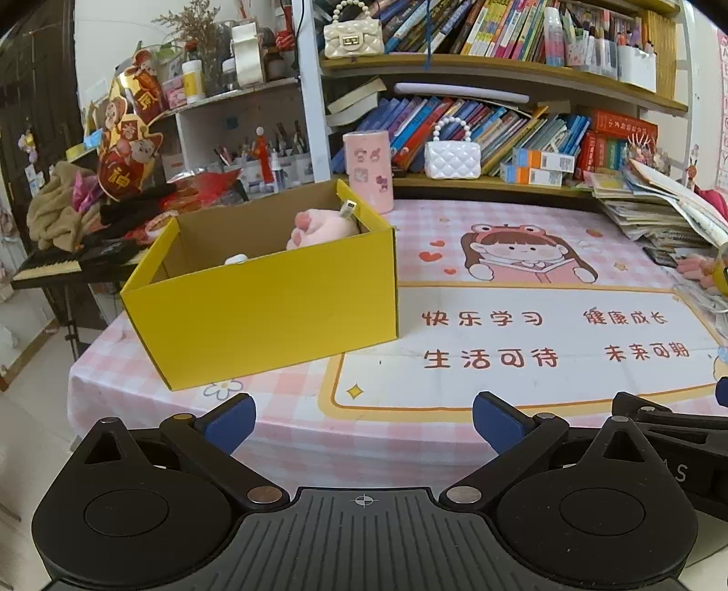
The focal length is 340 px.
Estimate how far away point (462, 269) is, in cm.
44.8
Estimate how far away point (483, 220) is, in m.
0.595
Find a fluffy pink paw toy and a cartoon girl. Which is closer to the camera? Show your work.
Fluffy pink paw toy: at (317, 226), depth ≈ 33.5 cm
Cartoon girl: at (499, 253), depth ≈ 48.3 cm
Comparison: 33.5 < 48.3
Closer to the camera: fluffy pink paw toy
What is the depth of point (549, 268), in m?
0.437
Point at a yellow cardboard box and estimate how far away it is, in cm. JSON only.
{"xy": [208, 321], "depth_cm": 26.6}
